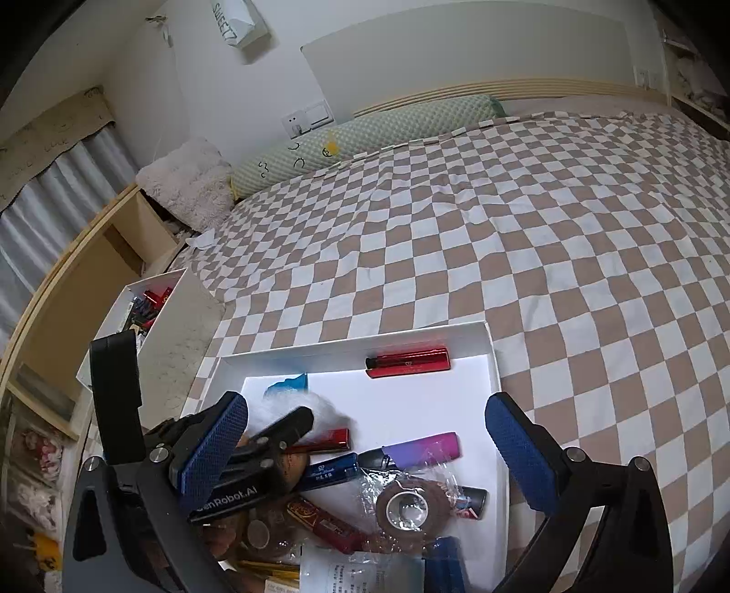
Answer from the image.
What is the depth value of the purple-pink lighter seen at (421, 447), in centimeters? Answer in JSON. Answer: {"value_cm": 20.3}
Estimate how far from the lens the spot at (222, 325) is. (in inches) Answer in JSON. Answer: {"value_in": 17.8}
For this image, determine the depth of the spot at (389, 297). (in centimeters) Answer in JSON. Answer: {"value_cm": 33.5}
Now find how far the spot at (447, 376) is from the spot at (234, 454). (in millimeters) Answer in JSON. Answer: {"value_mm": 192}
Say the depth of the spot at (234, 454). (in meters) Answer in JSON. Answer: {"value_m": 0.123}
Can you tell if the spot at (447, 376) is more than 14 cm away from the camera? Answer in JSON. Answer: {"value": true}
